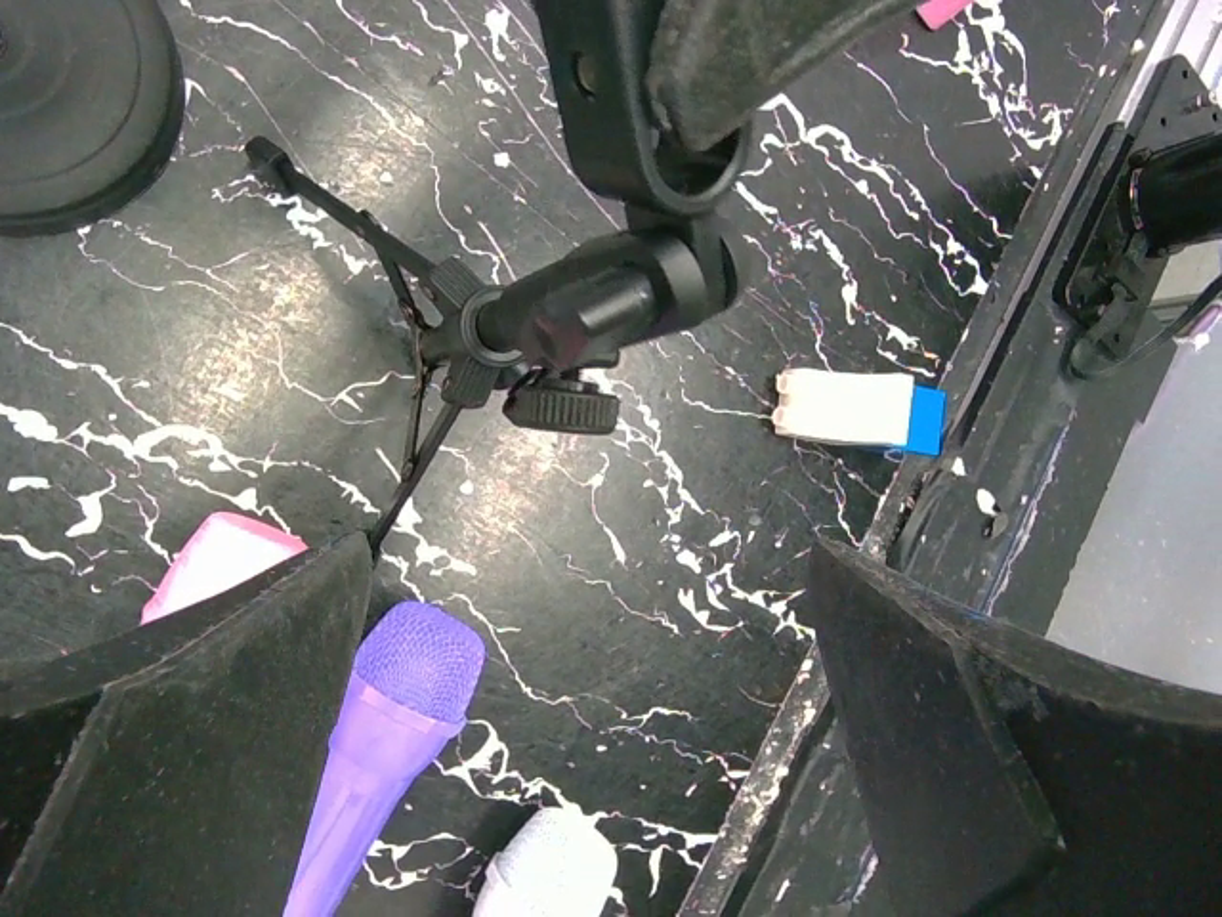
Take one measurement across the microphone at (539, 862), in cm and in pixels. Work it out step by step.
Actual span ≈ 5.0 cm
Endpoints: (491, 862), (615, 862)
Apparent span = 615 − 491 = 124 px
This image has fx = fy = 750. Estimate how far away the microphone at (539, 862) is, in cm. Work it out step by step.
Distance from the camera = focal length × actual span / apparent span = 750 × 5.0 / 124 = 30.2 cm
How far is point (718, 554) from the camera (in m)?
0.36
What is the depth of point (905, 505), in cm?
40.6
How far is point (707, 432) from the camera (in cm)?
35.3
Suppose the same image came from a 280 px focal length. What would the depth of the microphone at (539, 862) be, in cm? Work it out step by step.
Distance from the camera = focal length × actual span / apparent span = 280 × 5.0 / 124 = 11.3 cm
